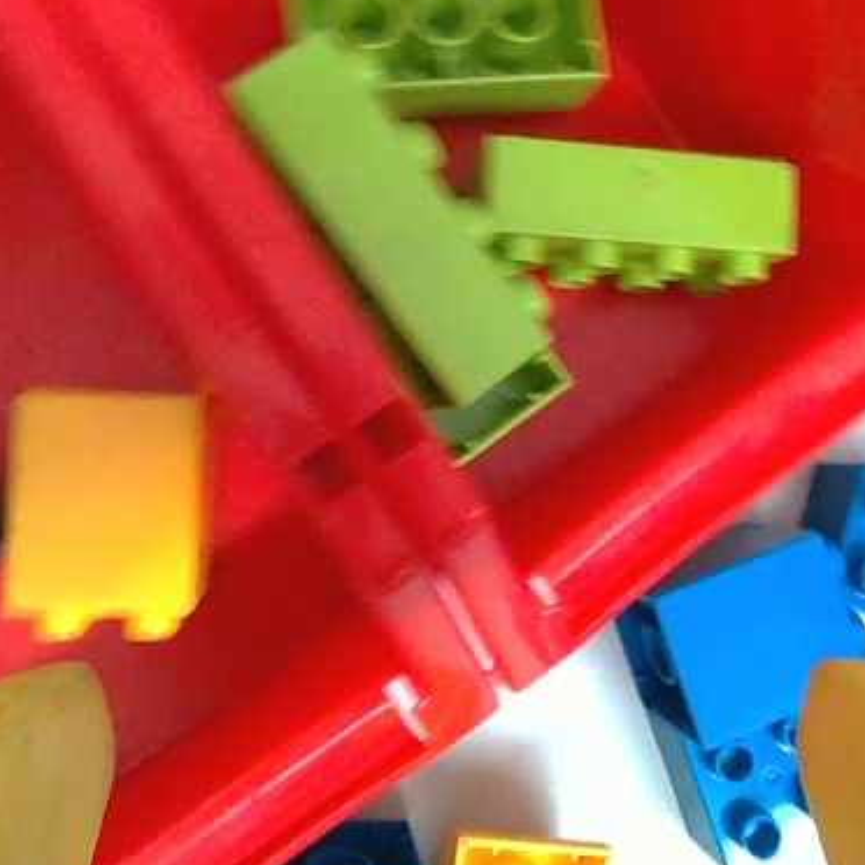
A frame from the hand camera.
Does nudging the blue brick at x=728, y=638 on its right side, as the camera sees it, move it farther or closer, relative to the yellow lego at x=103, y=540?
closer
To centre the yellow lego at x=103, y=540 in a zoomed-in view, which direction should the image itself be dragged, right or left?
right
